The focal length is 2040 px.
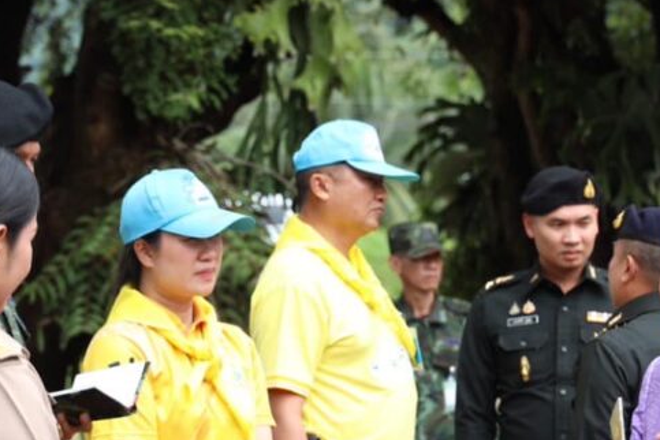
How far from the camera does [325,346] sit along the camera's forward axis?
19.3ft

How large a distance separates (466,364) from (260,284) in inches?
54.3

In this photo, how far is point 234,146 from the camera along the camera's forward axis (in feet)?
39.4

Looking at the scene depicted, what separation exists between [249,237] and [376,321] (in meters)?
4.88

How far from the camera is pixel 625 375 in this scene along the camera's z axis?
6.09 metres

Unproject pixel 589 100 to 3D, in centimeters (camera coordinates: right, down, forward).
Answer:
(199, -91, 1562)

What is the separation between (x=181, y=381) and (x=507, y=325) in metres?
2.13

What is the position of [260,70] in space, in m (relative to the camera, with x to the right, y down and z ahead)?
(-0.38, -0.82, 11.15)

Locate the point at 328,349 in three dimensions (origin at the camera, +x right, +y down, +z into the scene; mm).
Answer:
(-4, 373, 5896)

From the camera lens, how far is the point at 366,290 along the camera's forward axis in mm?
6006

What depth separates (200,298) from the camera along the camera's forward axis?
5417 millimetres

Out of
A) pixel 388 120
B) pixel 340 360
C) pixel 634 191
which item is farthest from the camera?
pixel 388 120

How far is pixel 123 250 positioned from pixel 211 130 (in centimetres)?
582

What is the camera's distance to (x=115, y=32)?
10.8 m

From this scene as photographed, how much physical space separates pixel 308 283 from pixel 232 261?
4.84m

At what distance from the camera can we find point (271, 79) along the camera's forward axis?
36.9 ft

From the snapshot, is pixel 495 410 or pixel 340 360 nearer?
pixel 340 360

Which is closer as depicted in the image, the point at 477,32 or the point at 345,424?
the point at 345,424

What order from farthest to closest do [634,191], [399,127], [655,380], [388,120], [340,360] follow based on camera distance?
[399,127] → [388,120] → [634,191] → [340,360] → [655,380]

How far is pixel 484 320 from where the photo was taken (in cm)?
709

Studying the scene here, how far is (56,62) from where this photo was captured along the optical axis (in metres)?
12.5

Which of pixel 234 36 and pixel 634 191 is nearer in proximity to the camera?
pixel 234 36

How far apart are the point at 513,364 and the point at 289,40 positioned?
165 inches
